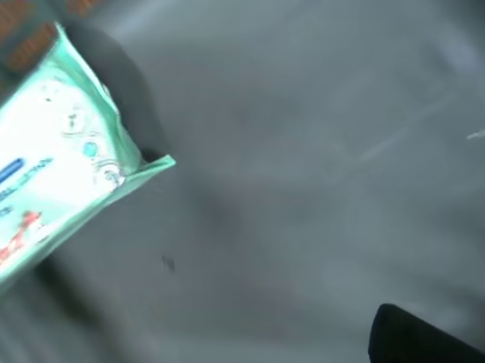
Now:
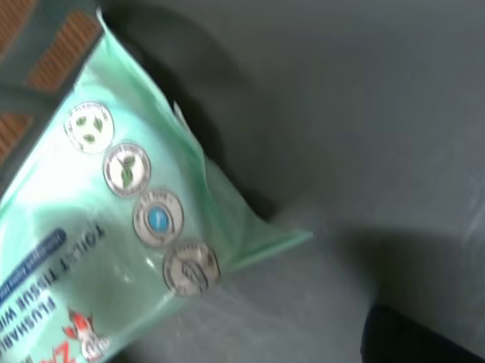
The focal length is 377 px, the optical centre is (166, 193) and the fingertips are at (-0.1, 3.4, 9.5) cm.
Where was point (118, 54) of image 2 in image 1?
[71, 53]
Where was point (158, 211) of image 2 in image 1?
[90, 144]
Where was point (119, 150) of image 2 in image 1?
[68, 109]
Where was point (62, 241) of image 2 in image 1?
[21, 166]
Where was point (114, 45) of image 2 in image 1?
[67, 47]
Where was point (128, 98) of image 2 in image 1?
[76, 79]
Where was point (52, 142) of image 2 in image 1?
[19, 101]
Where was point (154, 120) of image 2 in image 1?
[91, 93]
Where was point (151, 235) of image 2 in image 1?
[85, 158]
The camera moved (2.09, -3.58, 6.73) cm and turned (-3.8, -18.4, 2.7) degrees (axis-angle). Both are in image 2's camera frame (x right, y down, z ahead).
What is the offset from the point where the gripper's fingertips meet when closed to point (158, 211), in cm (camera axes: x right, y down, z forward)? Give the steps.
In image 1: (90, 144)
Lens distortion: small
Corrected for the turn = (90, 144) rotated by (3.8, 18.4, -2.7) degrees = (209, 120)
Parallax in y = 120 - 211 = -91 px
Pixels from centre = 120 - 193 = -73 px
Depth = (focal length * move down - pixels from centre * move ahead) / parallax = (377 * (-3.58) - (-73) * 6.73) / (-91) = (-1349.66 - (-491.29)) / (-91) = -858.37 / (-91) = 9.4 cm
Right of the camera = (x - centre x) * depth / focal length = (158 - 166) * 9.4 / 377 = -0.2 cm
Down from the camera = (y - centre y) * depth / focal length = (211 - 193) * 9.4 / 377 = 0.4 cm
Offset = (right, down, depth) - fingertips = (-0.2, 0.4, 9.4) - (-0.1, 3.4, 9.5) = (-0.1, -3.0, -0.1) cm
Between the fingers? no
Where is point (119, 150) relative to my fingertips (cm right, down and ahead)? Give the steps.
In image 1: (68, 109)
Lens distortion: small
Corrected for the turn = (68, 109) rotated by (3.8, 18.4, -2.7) degrees = (186, 87)
Parallax in x = 186 - 119 = 67 px
Pixels from centre = 186 - 166 = 20 px
Depth = (focal length * move right - pixels from centre * move ahead) / parallax = (377 * 2.09 - 20 * 6.73) / 67 = (787.93 - 134.6) / 67 = 653.33 / 67 = 9.8 cm
Right of the camera = (x - centre x) * depth / focal length = (119 - 166) * 9.8 / 377 = -1.2 cm
Down from the camera = (y - centre y) * depth / focal length = (150 - 193) * 9.8 / 377 = -1.1 cm
Offset = (right, down, depth) - fingertips = (-1.2, -1.1, 9.8) - (-0.1, 3.4, 9.5) = (-1.1, -4.5, 0.3) cm
Between the fingers? no
